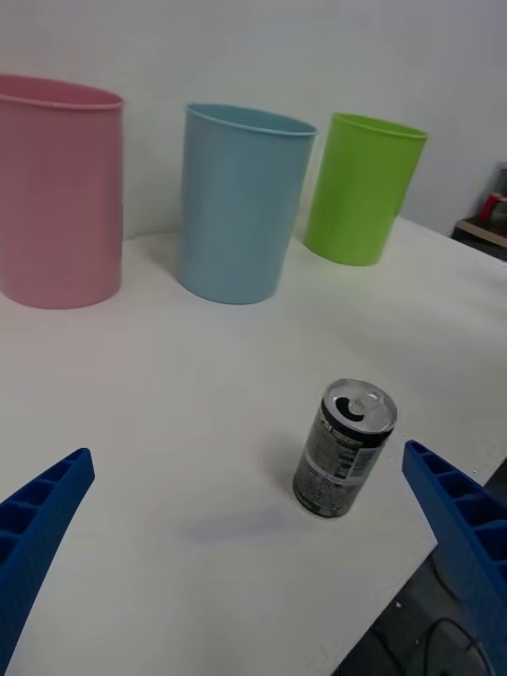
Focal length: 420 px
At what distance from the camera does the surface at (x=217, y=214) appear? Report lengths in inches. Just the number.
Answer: 19.7
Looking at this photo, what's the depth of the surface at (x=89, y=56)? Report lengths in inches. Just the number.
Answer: 20.7
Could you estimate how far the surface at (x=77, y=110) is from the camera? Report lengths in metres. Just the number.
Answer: 0.385
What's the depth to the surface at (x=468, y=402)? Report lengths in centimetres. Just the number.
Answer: 47.2
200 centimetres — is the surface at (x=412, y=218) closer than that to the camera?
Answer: yes
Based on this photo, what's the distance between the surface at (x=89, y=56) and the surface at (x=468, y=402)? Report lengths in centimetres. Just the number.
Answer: 63.2
